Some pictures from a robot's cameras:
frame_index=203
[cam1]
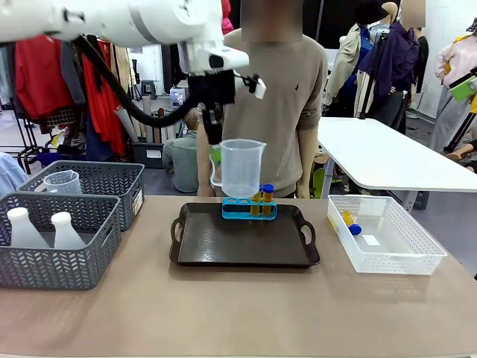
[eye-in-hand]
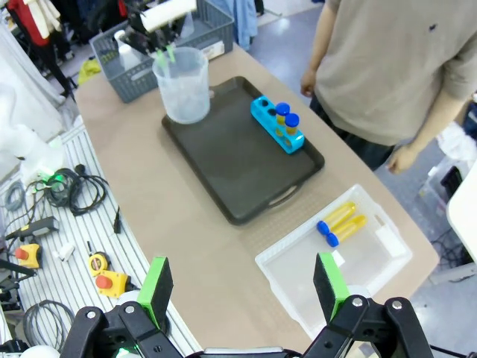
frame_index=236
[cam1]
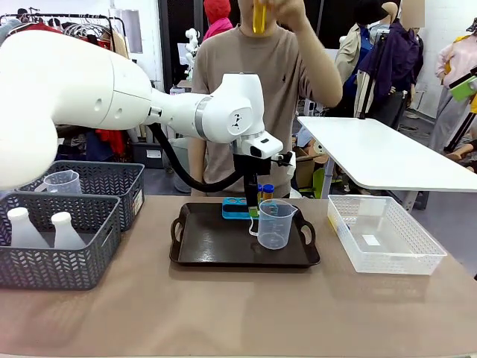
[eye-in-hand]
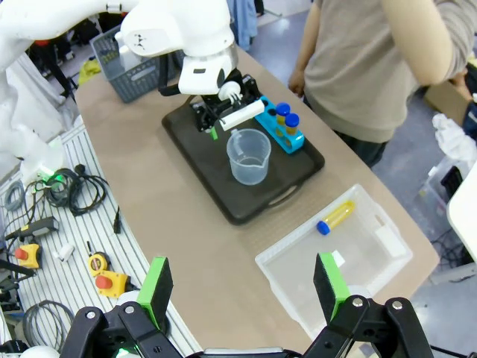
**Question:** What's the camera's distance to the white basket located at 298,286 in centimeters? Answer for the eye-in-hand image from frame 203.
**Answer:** 56.5

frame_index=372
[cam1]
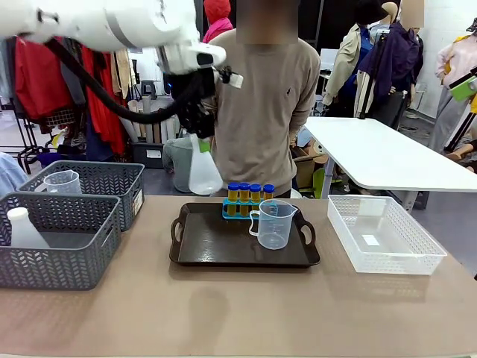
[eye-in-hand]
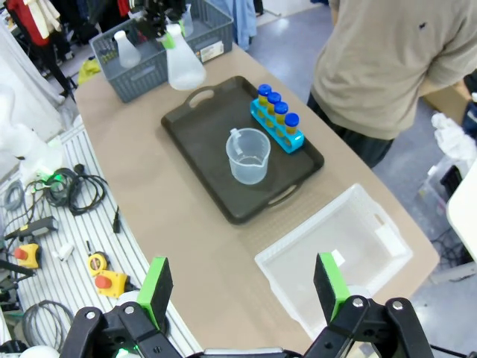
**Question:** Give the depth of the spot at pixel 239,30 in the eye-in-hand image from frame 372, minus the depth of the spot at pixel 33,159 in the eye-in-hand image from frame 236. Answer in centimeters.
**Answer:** 105.6

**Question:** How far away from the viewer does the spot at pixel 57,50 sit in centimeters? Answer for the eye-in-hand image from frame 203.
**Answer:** 218.1

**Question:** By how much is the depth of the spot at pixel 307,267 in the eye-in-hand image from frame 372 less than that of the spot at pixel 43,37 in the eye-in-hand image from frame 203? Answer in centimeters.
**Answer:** 73.7

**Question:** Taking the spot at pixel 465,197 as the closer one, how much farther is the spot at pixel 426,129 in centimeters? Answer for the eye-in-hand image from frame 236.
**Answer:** 115.4

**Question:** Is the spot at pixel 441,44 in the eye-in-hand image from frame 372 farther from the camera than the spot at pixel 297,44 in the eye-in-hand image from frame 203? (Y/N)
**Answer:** N.

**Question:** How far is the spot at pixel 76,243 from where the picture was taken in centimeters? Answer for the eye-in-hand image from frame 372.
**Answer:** 77.3

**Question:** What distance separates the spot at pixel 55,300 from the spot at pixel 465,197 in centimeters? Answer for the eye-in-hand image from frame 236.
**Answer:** 134.2

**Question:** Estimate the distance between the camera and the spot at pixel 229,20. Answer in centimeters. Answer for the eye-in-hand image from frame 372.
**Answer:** 78.4

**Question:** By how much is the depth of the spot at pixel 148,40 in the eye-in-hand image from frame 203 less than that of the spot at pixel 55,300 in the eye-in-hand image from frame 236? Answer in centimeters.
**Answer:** 30.5

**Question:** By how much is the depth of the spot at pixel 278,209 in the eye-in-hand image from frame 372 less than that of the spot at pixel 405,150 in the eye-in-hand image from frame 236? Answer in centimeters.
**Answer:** 106.0

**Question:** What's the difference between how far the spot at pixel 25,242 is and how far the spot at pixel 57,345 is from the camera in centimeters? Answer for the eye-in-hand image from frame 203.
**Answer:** 13.2

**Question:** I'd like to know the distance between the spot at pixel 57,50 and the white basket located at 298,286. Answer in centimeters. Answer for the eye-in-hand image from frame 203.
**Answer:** 310.5

